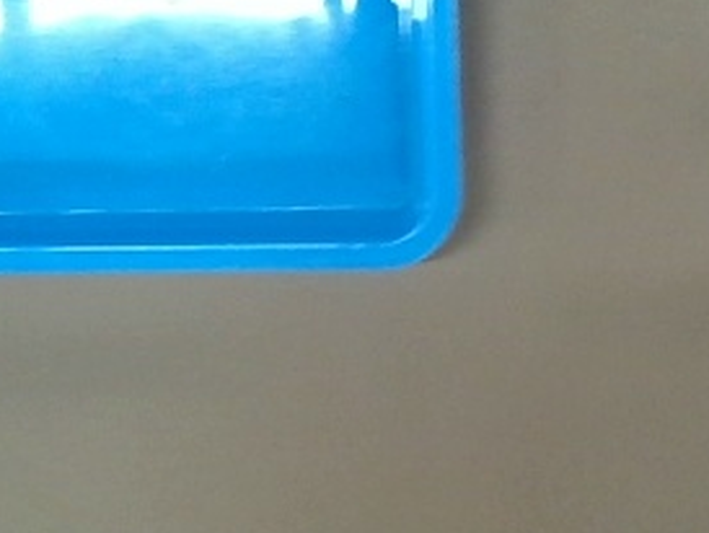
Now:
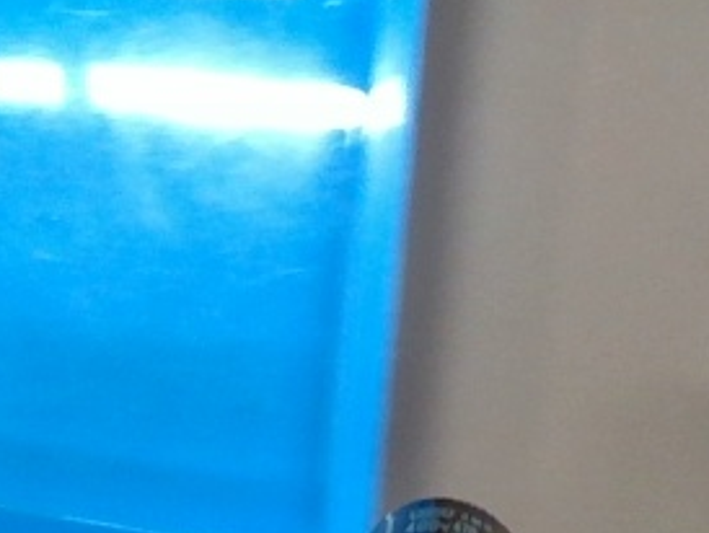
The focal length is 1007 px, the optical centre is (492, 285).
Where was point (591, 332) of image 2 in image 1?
out of view
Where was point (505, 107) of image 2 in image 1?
out of view
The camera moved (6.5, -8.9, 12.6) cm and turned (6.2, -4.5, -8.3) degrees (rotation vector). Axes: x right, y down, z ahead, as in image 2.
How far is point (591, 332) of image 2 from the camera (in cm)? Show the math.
Match in image 1: out of view, so can't triangulate
Depth by eye: about 34.7 cm
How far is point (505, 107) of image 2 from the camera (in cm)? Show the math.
Match in image 1: out of view, so can't triangulate
Depth by eye: about 34.1 cm
